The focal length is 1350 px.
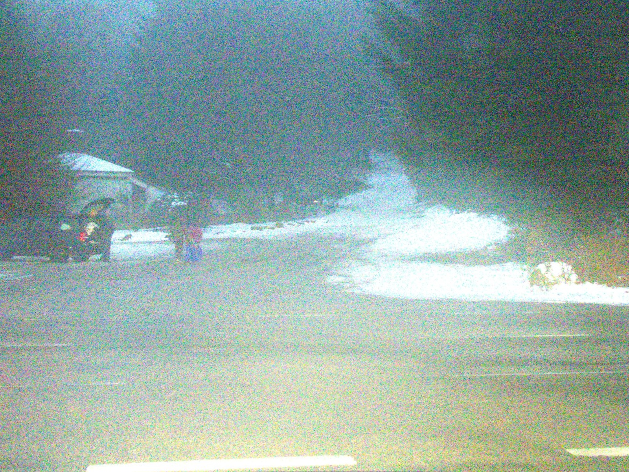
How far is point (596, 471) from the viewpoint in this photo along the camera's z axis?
7.94 metres

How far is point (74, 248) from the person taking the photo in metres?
39.7

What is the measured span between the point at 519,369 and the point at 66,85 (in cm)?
3924

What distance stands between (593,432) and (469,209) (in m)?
31.5

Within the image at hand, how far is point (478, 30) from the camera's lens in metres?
43.4

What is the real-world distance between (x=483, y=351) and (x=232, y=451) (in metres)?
6.14

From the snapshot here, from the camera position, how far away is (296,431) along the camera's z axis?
29.9 ft

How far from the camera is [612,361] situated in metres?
13.4

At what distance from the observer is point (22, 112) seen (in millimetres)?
38766

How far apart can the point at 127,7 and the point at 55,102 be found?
645cm

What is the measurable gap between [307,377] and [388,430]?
2.97 metres

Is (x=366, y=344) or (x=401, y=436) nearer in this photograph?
(x=401, y=436)

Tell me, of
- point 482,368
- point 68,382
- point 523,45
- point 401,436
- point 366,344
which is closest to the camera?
point 401,436

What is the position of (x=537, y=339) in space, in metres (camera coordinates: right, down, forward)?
(2.60, 1.19, 15.66)

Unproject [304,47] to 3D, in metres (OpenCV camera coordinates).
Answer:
(-0.51, -9.98, 71.66)

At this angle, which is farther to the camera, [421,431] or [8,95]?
[8,95]

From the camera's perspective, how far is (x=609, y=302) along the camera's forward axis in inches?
876

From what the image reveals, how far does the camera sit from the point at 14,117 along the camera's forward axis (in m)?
39.0

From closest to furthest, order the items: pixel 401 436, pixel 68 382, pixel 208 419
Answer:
pixel 401 436
pixel 208 419
pixel 68 382

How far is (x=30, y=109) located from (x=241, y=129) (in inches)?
1074

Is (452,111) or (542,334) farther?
(452,111)

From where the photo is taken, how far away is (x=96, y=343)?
48.1 ft

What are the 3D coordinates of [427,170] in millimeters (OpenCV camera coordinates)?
(3480, -1984, 41311)
